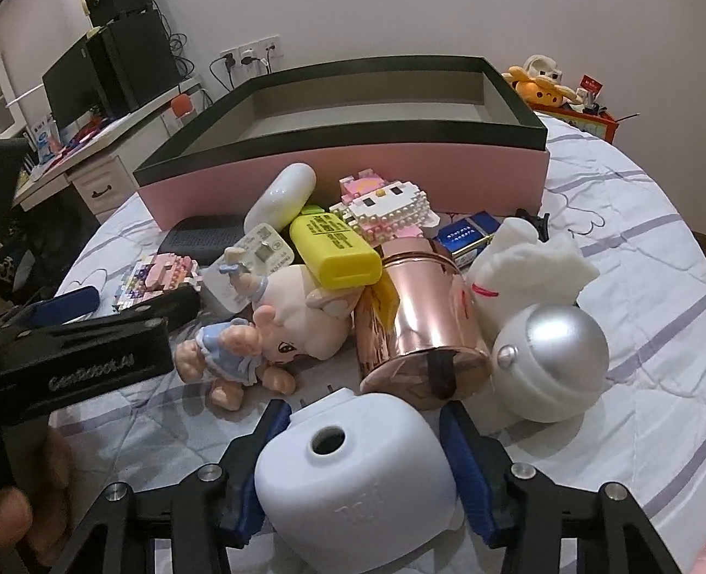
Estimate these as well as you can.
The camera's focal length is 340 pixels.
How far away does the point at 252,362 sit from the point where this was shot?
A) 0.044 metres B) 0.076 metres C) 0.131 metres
C)

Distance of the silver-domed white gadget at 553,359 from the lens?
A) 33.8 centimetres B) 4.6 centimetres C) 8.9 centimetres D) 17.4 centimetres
C)

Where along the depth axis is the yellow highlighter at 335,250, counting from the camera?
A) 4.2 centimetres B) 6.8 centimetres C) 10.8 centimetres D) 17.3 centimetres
C)

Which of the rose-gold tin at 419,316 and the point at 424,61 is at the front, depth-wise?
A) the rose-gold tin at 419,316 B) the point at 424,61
A)

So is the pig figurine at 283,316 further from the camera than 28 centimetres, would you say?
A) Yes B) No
B)

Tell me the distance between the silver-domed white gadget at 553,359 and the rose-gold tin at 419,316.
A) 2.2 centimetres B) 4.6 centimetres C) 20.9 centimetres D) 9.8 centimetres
B)

